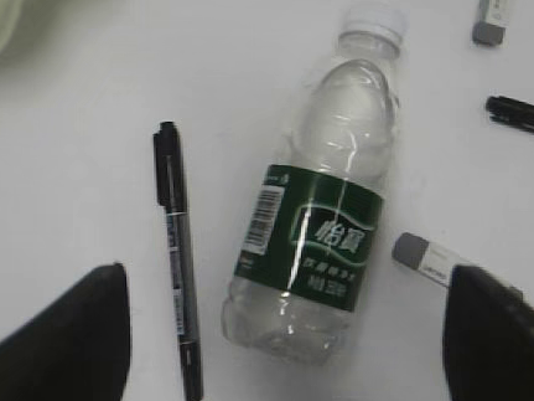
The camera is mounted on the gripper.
Want the eraser closer to the image centre? Push it from which side, right or left?
(A) right (B) left
A

If this photo were flipped top-to-bottom, would the bottle @ [327, 206] be to the right or left of the eraser?
(A) left (B) right
A

